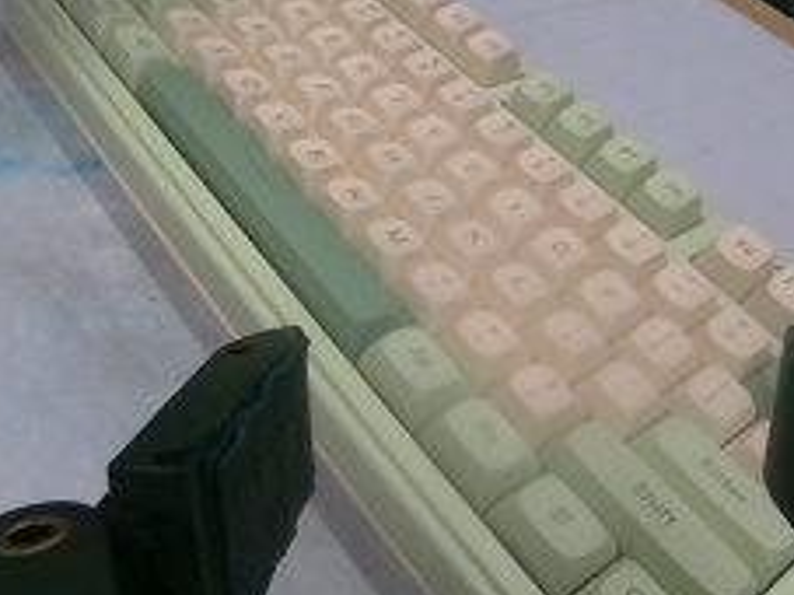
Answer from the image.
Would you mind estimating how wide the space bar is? 0.018 meters
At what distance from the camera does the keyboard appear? 0.210 meters
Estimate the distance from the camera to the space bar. 0.182 meters
